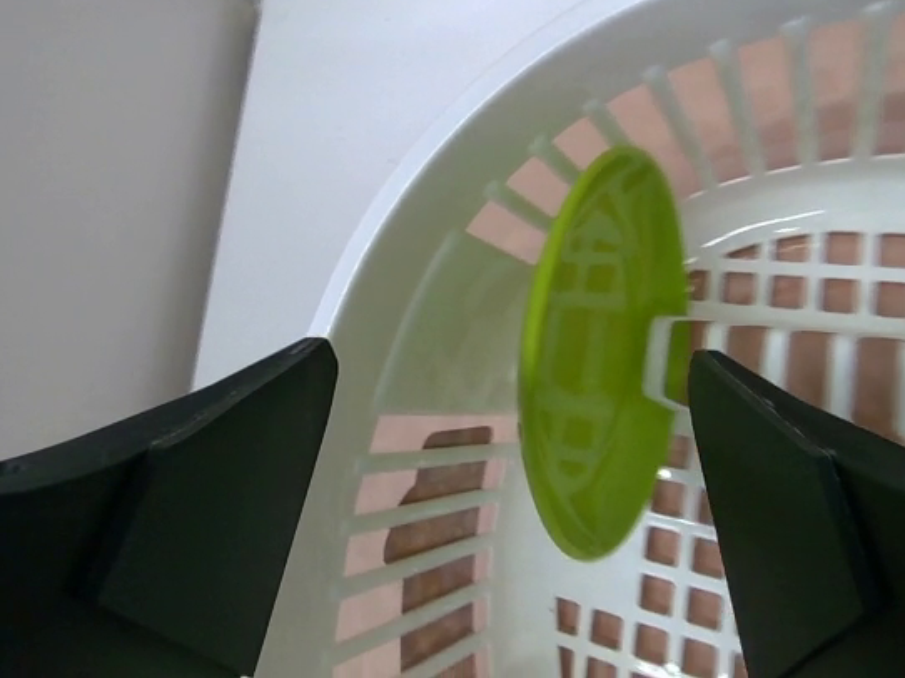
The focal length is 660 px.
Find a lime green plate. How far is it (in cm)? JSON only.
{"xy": [600, 348], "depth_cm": 23.9}
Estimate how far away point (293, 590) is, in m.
0.212
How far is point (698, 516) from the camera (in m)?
0.299
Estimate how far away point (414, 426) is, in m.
0.255
